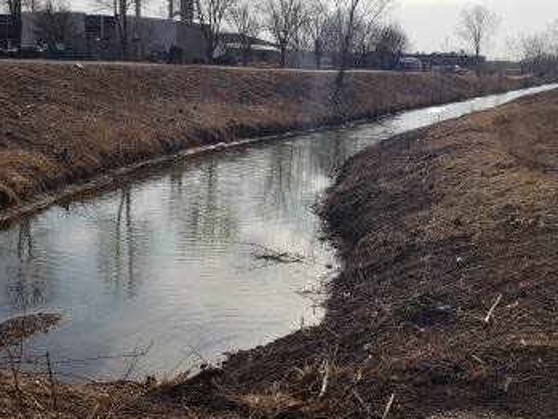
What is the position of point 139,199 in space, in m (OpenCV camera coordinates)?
(-4.21, -0.31, 23.05)

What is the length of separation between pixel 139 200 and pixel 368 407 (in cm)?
1587

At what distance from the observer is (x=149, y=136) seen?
102 feet

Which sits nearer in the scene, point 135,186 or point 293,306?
point 293,306

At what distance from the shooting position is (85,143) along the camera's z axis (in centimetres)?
2686

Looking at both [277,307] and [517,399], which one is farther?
[277,307]

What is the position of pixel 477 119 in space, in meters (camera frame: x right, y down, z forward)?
(9.28, -4.21, 35.64)

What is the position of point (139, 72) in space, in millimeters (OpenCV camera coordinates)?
(-7409, -7262, 40883)

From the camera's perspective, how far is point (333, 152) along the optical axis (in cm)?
3645

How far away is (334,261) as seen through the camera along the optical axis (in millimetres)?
16720

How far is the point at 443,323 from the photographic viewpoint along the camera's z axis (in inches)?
400

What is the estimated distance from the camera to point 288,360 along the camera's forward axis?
33.3 feet

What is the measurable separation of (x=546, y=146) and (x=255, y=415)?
18476 millimetres

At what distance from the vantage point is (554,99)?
2174 inches

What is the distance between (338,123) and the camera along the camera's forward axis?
50.4 meters

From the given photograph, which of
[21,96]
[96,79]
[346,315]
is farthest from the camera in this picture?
[96,79]

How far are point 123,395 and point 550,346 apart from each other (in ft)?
15.9

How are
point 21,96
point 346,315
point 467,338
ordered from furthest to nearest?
point 21,96
point 346,315
point 467,338

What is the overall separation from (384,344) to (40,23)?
7058cm

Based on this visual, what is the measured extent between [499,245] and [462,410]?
18.6 feet

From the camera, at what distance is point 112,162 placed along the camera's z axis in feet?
88.8

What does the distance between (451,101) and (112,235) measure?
218 feet

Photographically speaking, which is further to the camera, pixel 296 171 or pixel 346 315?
pixel 296 171
